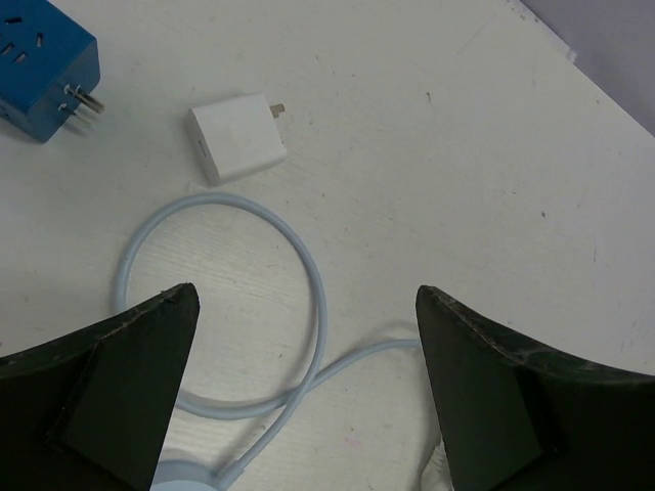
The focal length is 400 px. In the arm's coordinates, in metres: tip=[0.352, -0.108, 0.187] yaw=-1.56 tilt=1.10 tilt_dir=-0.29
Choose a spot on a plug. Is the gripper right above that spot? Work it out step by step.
Plug: at (48, 53)
Going straight down, the gripper lands at: (201, 298)
Offset right in the image ≈ -0.100 m
Offset up in the image ≈ 0.129 m
Image right, in the arm's axes = (cos(yaw), sin(yaw)) = (cos(-1.56), sin(-1.56)) = (0.011, -1.000)
Image up, in the arm's axes = (-sin(yaw), cos(yaw)) = (1.000, 0.011)
Move = offset right × image right + offset up × image up = -0.100 × (0.011, -1.000) + 0.129 × (1.000, 0.011) = (0.128, 0.101) m
Goal = tip + move = (0.352, -0.108) + (0.128, 0.101) = (0.480, -0.007) m
Distance to move = √(0.128² + 0.101²) = 0.163 m
Lined up (within 0.02 m)? 0.163 ≥ 0.02, so no
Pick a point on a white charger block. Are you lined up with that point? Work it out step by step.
White charger block: at (232, 132)
Going straight down, the gripper lands at: (201, 298)
Offset right in the image ≈ 0.009 m
Offset up in the image ≈ 0.117 m
Image right, in the arm's axes = (cos(yaw), sin(yaw)) = (cos(-1.56), sin(-1.56)) = (0.011, -1.000)
Image up, in the arm's axes = (-sin(yaw), cos(yaw)) = (1.000, 0.011)
Move = offset right × image right + offset up × image up = 0.009 × (0.011, -1.000) + 0.117 × (1.000, 0.011) = (0.117, -0.008) m
Goal = tip + move = (0.352, -0.108) + (0.117, -0.008) = (0.469, -0.116) m
Distance to move = √(0.117² + (-0.008)²) = 0.117 m
Lined up (within 0.02 m)? 0.117 ≥ 0.02, so no
